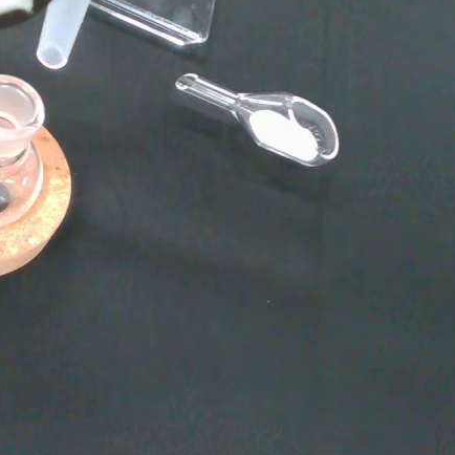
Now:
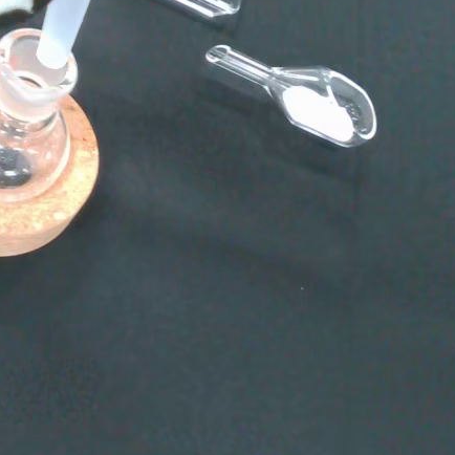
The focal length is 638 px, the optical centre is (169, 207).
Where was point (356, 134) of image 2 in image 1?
[319, 155]
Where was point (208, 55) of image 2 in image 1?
[177, 83]
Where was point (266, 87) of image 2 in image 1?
[233, 112]
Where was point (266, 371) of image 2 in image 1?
[233, 381]
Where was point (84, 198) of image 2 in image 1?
[57, 223]
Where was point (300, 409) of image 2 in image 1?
[265, 416]
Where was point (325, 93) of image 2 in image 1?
[288, 117]
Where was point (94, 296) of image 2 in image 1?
[69, 313]
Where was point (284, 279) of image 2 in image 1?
[251, 293]
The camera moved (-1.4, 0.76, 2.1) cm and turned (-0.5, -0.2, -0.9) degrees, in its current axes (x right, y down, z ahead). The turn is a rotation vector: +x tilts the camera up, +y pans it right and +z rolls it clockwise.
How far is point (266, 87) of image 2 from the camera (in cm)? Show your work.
Match in image 1: (233, 112)
Lens distortion: small
With the camera's turn undone = (233, 112) rotated by (0.5, 0.2, 0.9) degrees = (237, 107)
Shift in x = 237 − 266 = -29 px
Pixels from centre = 237 − 169 = 68 px
Depth = (focal length × move right − pixels from centre × move ahead) ÷ shift = (638 × (-1.4) − 68 × 2.1) ÷ (-29) = (-893.2 − 142.8) ÷ (-29) = -1036 ÷ (-29) = 35.7 cm
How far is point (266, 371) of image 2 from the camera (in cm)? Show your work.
Match in image 1: (233, 381)
Lens distortion: small
With the camera's turn undone = (233, 381) rotated by (0.5, 0.2, 0.9) degrees = (232, 376)
Shift in x = 232 − 266 = -34 px
Pixels from centre = 232 − 169 = 63 px
Depth = (focal length × move right − pixels from centre × move ahead) ÷ shift = (638 × (-1.4) − 63 × 2.1) ÷ (-34) = (-893.2 − 132.3) ÷ (-34) = -1025.5 ÷ (-34) = 30.2 cm
